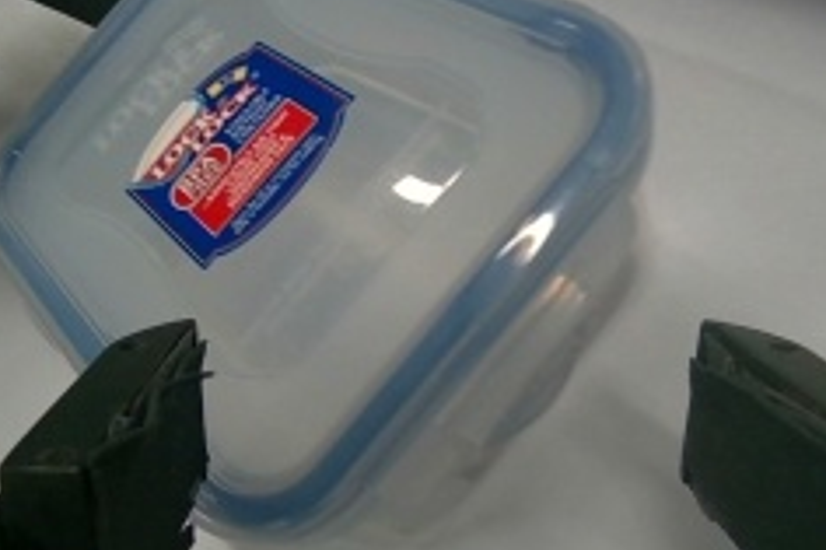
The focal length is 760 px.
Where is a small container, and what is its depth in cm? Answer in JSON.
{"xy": [323, 162], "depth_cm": 12.1}
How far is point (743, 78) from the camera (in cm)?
15.1
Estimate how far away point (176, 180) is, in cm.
13.4
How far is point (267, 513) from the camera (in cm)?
10.3
